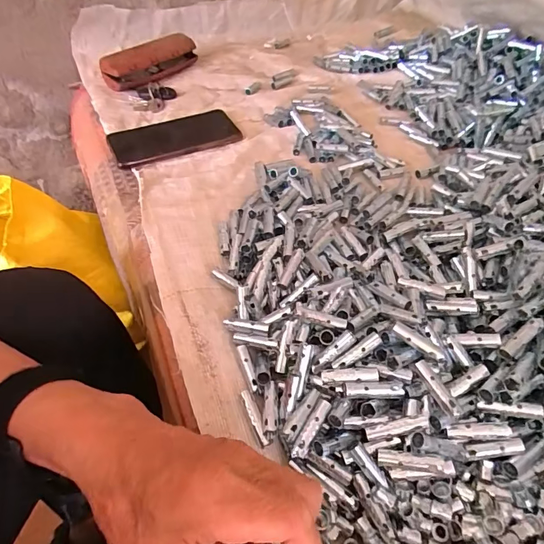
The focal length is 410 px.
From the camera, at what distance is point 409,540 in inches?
9.85

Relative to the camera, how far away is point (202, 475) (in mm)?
190

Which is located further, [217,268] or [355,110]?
[355,110]

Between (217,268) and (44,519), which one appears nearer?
(217,268)

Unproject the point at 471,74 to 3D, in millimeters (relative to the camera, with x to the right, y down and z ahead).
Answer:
(310, -306, 631)

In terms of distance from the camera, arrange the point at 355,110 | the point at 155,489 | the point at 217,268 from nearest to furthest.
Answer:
the point at 155,489, the point at 217,268, the point at 355,110

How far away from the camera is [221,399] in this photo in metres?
0.30

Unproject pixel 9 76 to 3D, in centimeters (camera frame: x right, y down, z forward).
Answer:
(-42.5, -31.6, 65.6)

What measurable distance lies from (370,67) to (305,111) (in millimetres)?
180

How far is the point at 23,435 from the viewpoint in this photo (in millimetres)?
231

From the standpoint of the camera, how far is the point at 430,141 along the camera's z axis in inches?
21.57

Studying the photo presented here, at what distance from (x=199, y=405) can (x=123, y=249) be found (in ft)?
0.68

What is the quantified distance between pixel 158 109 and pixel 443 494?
0.59m

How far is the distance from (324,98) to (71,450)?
57.5cm

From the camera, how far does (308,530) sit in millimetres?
189

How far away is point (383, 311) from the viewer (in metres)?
0.34

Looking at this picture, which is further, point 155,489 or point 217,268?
point 217,268

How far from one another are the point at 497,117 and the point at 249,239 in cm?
40.9

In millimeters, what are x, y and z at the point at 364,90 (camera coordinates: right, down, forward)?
(149, -293, 653)

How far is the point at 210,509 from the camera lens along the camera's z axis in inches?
7.16

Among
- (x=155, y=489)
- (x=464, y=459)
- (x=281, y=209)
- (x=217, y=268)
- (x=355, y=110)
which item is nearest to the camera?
(x=155, y=489)

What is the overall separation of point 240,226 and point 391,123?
0.31m

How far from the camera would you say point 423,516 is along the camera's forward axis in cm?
25.7
